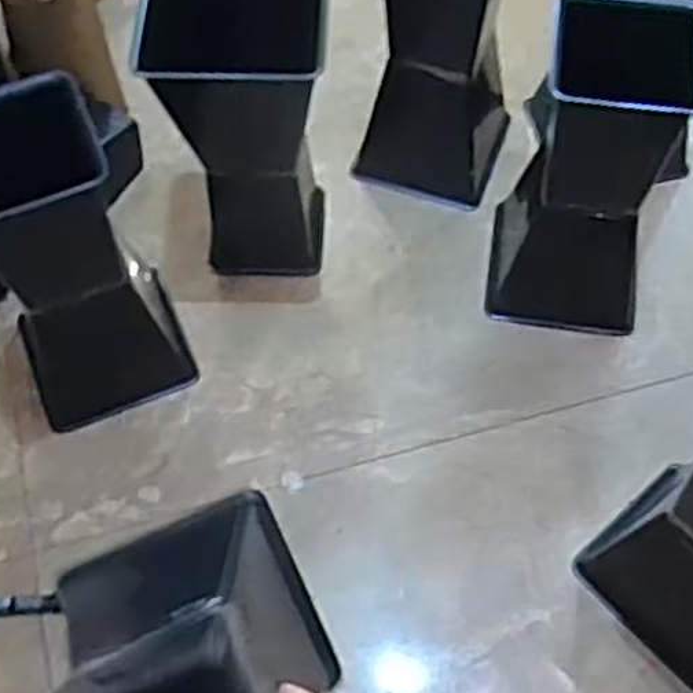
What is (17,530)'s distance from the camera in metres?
0.855

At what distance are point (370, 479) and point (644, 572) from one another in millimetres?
253

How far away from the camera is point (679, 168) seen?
3.382ft

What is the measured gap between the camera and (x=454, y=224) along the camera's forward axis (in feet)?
3.330

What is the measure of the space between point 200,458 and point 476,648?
30.2 centimetres

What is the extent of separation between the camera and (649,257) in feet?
3.243

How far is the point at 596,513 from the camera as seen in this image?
0.854m

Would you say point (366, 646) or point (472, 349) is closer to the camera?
point (366, 646)

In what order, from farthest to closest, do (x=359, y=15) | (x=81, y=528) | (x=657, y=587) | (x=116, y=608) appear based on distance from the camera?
(x=359, y=15)
(x=81, y=528)
(x=657, y=587)
(x=116, y=608)

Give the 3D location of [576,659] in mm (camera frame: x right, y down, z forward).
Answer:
(194, 263, 796)

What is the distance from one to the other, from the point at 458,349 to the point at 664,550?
27.8 cm

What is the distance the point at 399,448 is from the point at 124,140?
0.443 m

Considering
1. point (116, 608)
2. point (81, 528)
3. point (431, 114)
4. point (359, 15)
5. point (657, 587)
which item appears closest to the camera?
point (116, 608)

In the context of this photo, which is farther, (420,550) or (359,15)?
(359,15)

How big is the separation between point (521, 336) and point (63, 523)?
47.4 cm

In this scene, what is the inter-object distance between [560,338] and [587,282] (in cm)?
8.5

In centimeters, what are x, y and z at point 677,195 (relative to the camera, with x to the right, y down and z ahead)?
(35.1, -16.0, 101.1)

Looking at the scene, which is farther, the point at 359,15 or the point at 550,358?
the point at 359,15

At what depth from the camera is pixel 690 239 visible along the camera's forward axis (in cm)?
99.3

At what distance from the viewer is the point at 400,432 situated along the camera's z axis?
35.47 inches

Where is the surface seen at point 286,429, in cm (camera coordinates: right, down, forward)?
(-5.6, 7.9, 89.9)

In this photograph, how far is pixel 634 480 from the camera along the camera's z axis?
0.866 m

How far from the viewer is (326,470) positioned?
2.904 feet
